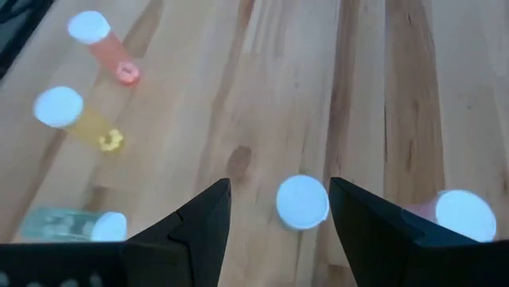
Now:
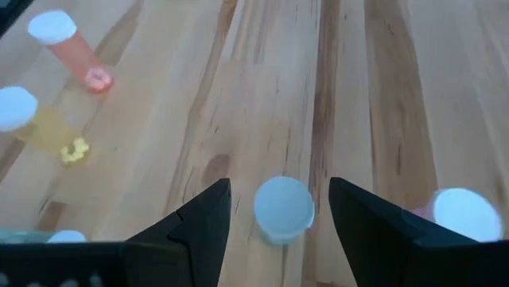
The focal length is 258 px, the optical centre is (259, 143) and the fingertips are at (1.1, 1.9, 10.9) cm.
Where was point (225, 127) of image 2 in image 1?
[246, 120]
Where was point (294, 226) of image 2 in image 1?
[310, 220]
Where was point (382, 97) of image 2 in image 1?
[398, 94]
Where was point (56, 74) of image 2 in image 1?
[89, 66]
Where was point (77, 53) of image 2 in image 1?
[109, 50]
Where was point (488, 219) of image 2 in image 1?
[487, 221]
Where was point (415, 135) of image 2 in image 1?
[427, 133]
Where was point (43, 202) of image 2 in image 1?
[87, 185]
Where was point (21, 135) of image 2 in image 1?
[69, 130]
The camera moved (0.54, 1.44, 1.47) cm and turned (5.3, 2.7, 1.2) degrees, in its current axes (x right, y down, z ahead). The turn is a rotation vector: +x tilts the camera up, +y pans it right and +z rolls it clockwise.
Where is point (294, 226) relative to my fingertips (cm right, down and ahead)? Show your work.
Same point in image 1: (310, 220)
Lens distortion: small
Without the rotation = (310, 220) rotated by (-5.3, -2.7, -1.2) degrees = (301, 245)
Parallax in y = 245 − 226 = 19 px
Pixels from centre = 245 − 143 = 102 px
Depth = (focal length × move down − pixels from centre × move ahead) / parallax = (258 × 1.44 − 102 × 1.47) / 19 = (371.52 − 149.94) / 19 = 221.58 / 19 = 11.7 cm
Right of the camera = (x − centre x) × depth / focal length = (294 − 259) × 11.7 / 258 = 1.6 cm
Down from the camera = (y − centre y) × depth / focal length = (226 − 143) × 11.7 / 258 = 3.8 cm
From the fingertips = (right, down, depth) − fingertips = (1.6, 3.8, 11.7) − (1.1, 1.9, 10.9) = (0.5, 1.9, 0.8) cm
Between the fingers? no
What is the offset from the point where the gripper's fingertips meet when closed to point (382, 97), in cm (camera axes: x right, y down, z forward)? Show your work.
Same point in image 1: (398, 94)
Lens distortion: small
Without the rotation = (398, 94) rotated by (-5.3, -2.7, -1.2) degrees = (380, 117)
Parallax in y = 117 − 97 = 20 px
Pixels from centre = 117 − 143 = -26 px
Depth = (focal length × move down − pixels from centre × move ahead) / parallax = (258 × 1.44 − (-26) × 1.47) / 20 = (371.52 − (-38.22)) / 20 = 409.74 / 20 = 20.5 cm
Right of the camera = (x − centre x) × depth / focal length = (382 − 259) × 20.5 / 258 = 9.8 cm
Down from the camera = (y − centre y) × depth / focal length = (97 − 143) × 20.5 / 258 = -3.7 cm
From the fingertips = (right, down, depth) − fingertips = (9.8, -3.7, 20.5) − (1.1, 1.9, 10.9) = (8.7, -5.6, 9.6) cm
Between the fingers? no
